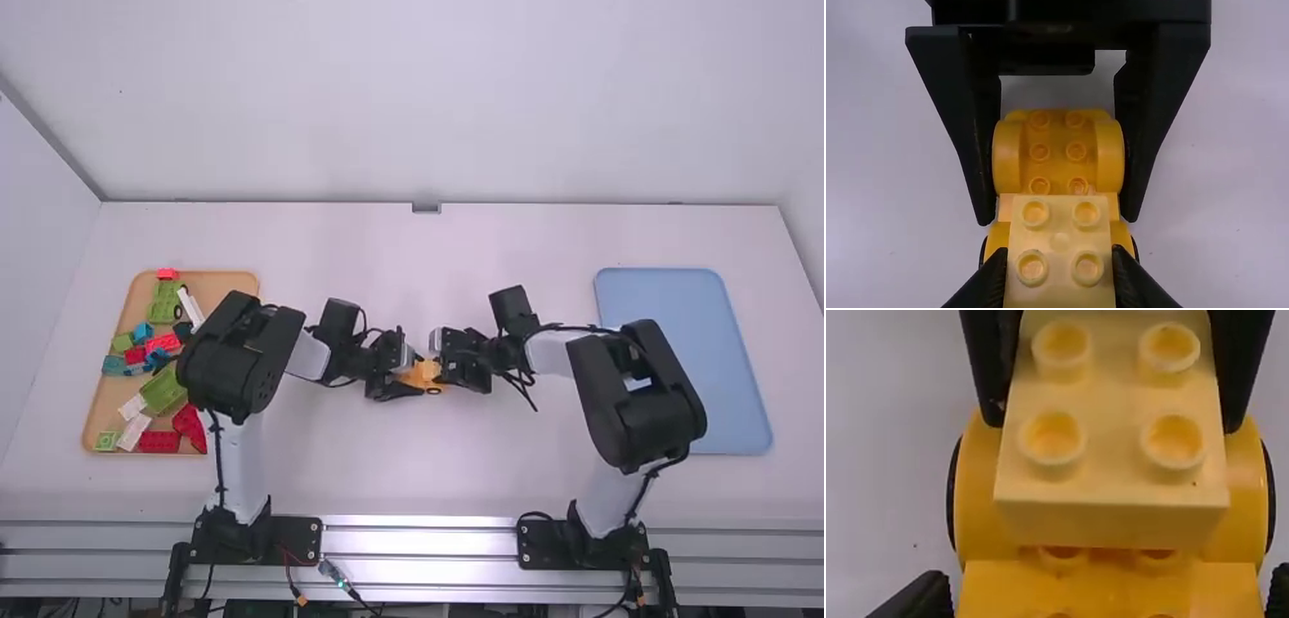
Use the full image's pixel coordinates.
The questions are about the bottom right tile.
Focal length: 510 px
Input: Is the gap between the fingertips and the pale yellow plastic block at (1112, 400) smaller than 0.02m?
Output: no
